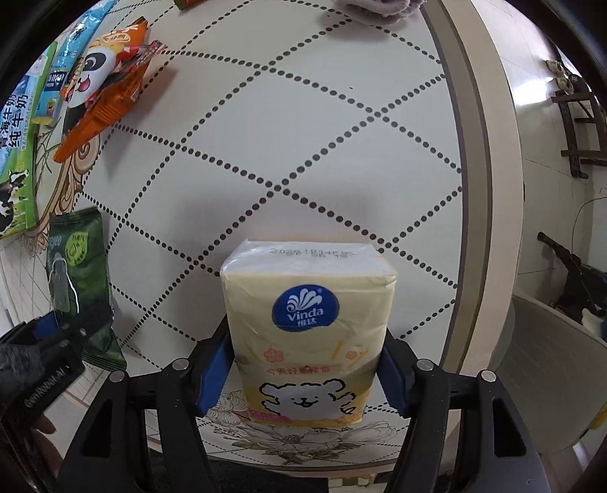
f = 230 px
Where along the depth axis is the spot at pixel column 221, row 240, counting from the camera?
11.2cm
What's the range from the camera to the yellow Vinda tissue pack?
7.8cm
